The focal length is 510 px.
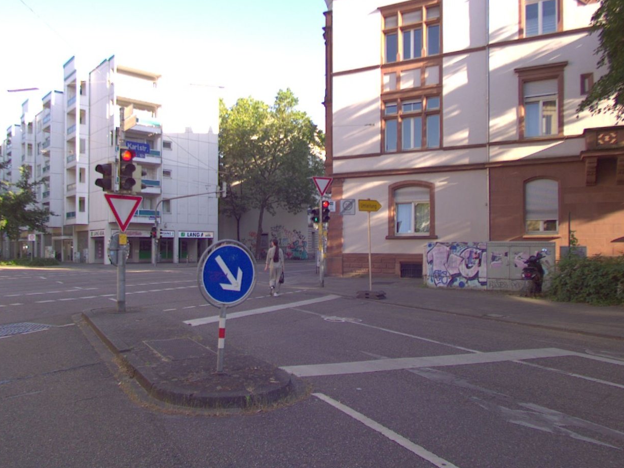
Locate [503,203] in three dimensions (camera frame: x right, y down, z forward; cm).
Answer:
(781, -123, 2156)

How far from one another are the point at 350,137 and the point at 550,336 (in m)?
16.5

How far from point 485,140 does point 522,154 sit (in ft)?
5.21

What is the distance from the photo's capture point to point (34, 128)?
206 feet

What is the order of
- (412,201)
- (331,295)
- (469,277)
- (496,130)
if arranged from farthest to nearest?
(412,201) > (496,130) > (469,277) > (331,295)

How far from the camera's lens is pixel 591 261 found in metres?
14.2

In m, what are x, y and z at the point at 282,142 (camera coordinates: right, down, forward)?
(-3.38, -9.86, 56.32)

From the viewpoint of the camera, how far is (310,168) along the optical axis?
6296 centimetres

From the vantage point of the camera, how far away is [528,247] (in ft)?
56.1

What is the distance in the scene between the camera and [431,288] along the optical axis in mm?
18404

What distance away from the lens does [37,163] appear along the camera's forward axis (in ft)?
201

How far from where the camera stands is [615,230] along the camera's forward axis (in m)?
20.0

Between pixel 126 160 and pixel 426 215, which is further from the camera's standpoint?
pixel 126 160

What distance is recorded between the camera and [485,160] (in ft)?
72.3

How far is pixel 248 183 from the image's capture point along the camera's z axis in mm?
55214

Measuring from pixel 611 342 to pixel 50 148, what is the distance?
185 ft

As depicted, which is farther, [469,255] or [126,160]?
[126,160]

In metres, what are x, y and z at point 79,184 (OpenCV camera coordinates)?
(-23.49, -4.89, 49.42)

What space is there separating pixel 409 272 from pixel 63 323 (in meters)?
17.0

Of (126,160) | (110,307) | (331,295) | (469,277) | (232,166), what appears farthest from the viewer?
(232,166)

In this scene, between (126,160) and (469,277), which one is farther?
(126,160)

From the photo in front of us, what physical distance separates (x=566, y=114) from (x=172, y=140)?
122ft

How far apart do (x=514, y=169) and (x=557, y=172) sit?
156cm
